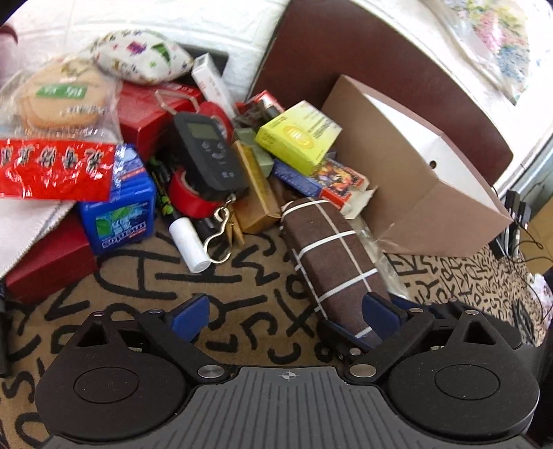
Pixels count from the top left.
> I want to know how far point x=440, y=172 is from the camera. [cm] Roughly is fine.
Point x=440, y=172 sits about 50 cm away.
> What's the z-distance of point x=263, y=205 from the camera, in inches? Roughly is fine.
Maybe 9 in.
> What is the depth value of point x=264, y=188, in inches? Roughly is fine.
Approximately 9 in.
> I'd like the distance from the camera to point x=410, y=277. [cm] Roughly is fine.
Somewhere near 30 cm.
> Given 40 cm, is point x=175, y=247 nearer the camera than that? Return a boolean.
True
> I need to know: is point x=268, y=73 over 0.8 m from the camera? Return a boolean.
False
